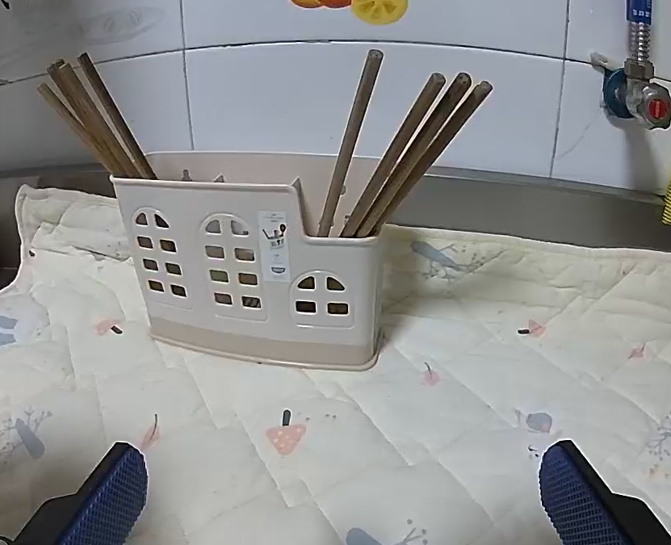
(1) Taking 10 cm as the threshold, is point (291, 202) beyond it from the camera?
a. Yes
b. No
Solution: a.
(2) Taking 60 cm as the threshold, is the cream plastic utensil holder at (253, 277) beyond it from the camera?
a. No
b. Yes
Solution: a.
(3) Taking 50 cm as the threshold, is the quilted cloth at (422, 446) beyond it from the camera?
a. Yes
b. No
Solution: b.
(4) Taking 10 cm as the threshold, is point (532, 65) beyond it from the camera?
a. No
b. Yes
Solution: b.
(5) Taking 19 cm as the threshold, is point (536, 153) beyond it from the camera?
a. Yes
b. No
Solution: a.
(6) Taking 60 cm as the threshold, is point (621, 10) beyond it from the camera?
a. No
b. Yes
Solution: a.
